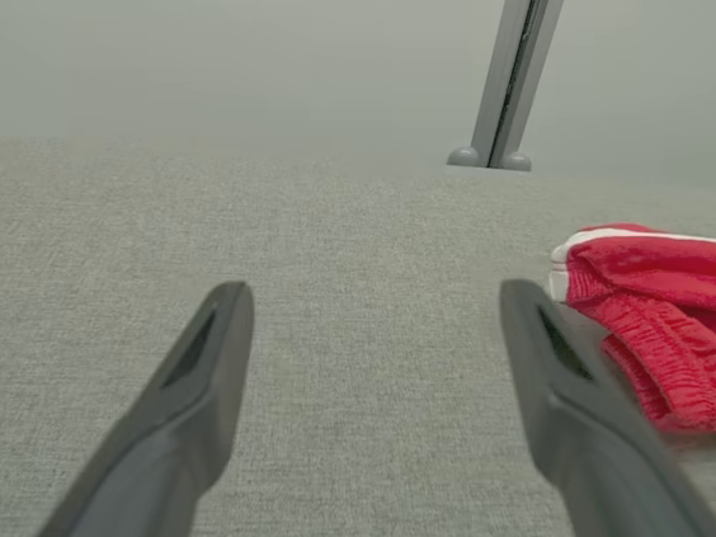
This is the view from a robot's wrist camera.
The distance between the camera and pixel (637, 479) comes out to 68 mm.
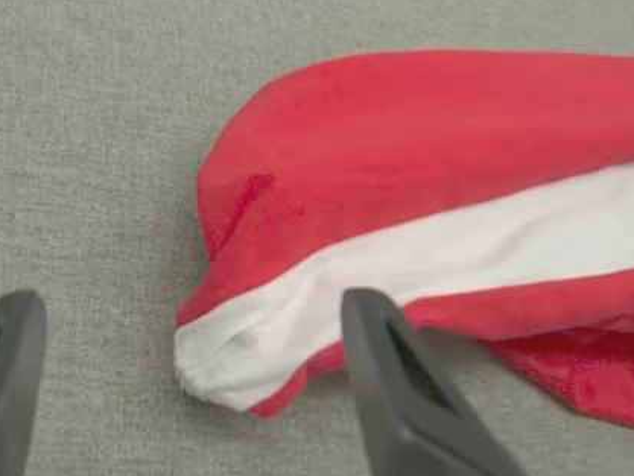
The distance between the camera and pixel (116, 218) comes out to 208 mm.
